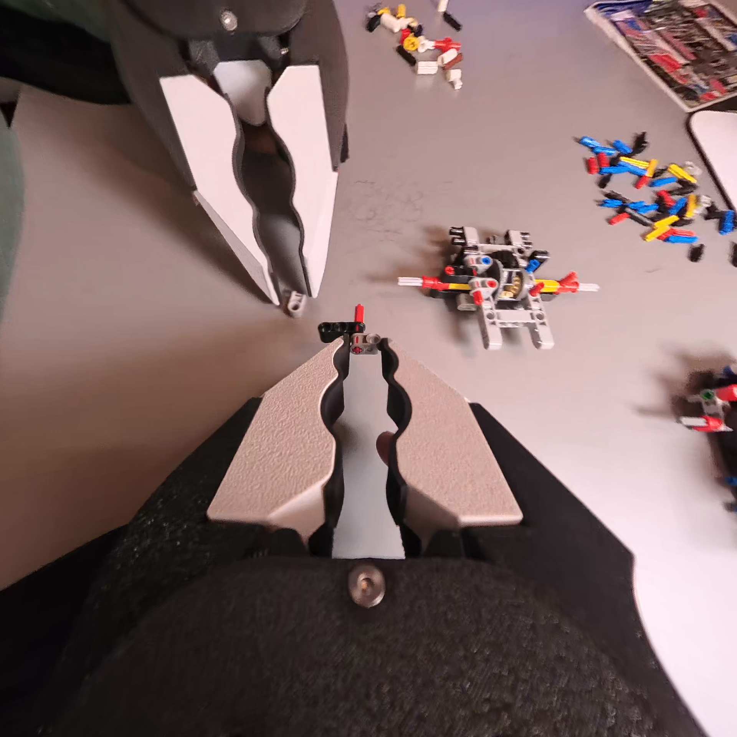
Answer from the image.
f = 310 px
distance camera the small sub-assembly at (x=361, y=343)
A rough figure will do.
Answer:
15 cm.
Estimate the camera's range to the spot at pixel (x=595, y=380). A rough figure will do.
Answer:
20 cm.
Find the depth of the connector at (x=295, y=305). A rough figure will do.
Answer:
19 cm.
